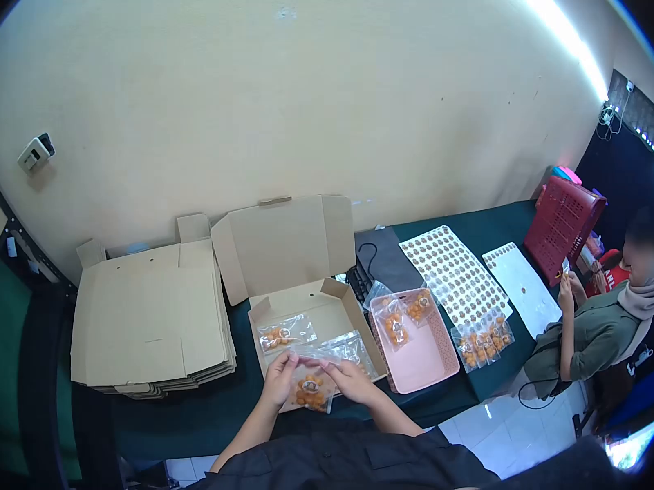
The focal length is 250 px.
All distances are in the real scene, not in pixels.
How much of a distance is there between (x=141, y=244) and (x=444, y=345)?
1.038 metres

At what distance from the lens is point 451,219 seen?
115.4 cm

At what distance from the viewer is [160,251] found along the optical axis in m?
0.609

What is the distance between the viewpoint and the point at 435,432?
10.58 inches

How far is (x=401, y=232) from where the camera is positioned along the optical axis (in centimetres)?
103.9

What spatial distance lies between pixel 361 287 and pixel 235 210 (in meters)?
0.485

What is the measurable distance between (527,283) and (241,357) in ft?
4.218

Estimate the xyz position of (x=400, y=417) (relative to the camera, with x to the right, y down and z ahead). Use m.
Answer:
(0.136, 0.310, 0.359)

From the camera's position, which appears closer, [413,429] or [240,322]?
[413,429]

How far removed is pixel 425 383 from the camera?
63.5cm

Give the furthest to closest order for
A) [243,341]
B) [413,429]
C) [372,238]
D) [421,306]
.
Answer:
[372,238] > [421,306] > [243,341] > [413,429]

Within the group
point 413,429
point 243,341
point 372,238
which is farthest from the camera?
point 372,238

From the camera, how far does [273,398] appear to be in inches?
14.74

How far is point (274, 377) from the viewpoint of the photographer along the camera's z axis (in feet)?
1.308

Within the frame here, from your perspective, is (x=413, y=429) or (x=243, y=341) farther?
(x=243, y=341)

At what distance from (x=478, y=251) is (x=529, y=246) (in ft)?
1.608

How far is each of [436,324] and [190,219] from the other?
2.765 ft

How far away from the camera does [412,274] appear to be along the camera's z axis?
882 mm

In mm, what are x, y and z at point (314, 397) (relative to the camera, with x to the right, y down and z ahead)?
(-23, 311, 444)

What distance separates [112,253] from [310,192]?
2.315 ft

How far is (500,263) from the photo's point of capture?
1012 millimetres

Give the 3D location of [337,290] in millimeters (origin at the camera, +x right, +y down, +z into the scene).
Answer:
(35, 151, 817)
